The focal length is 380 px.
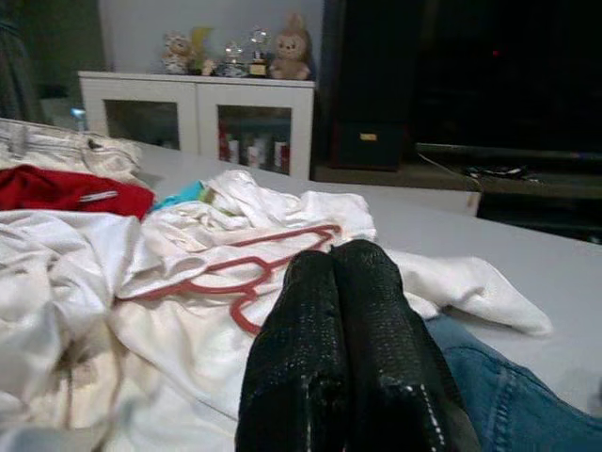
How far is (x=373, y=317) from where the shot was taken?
6.7 centimetres

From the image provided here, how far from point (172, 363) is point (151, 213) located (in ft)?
1.160

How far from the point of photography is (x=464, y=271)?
368 millimetres

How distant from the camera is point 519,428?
8.01 inches

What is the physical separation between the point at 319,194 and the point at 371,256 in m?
0.533

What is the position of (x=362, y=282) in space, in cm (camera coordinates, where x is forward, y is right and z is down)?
(7.8, 1.3, 1.3)

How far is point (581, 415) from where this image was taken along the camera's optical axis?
0.226 metres

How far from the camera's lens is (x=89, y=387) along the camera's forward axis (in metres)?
0.242

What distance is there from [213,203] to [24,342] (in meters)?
0.305

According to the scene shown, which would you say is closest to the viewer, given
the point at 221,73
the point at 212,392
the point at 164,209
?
the point at 212,392

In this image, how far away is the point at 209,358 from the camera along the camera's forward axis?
0.804 feet

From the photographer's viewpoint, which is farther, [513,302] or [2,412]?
[513,302]

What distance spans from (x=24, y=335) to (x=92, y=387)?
55mm

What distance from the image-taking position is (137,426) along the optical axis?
0.196 meters

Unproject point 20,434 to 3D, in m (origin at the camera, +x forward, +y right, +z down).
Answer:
(0.198, -0.147, 0.111)

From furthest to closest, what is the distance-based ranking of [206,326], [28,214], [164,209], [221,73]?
1. [221,73]
2. [164,209]
3. [28,214]
4. [206,326]

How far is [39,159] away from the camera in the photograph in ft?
1.811

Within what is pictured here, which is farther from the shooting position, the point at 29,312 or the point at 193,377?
the point at 29,312

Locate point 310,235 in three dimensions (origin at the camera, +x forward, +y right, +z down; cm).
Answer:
(48.9, 1.1, 1.9)

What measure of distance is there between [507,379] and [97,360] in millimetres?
268

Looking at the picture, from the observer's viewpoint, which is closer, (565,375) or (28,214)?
(565,375)

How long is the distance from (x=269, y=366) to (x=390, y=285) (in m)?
0.031

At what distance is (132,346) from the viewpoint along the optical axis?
26.7 centimetres
